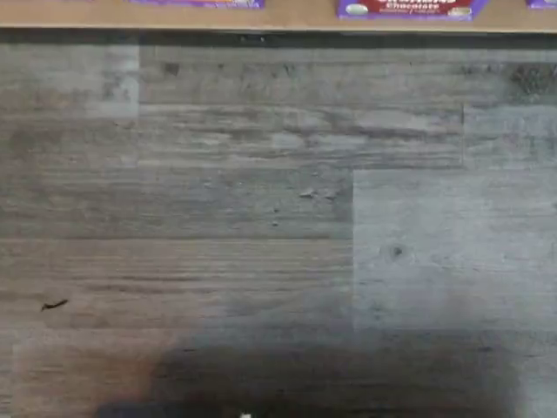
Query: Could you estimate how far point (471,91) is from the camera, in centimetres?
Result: 60.6 cm
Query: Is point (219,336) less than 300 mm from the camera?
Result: no
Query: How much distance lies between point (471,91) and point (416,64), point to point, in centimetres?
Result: 7.0 cm
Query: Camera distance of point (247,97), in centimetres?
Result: 60.9 cm
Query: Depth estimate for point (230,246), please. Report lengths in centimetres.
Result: 60.5 cm
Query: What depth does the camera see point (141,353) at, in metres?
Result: 0.603 m
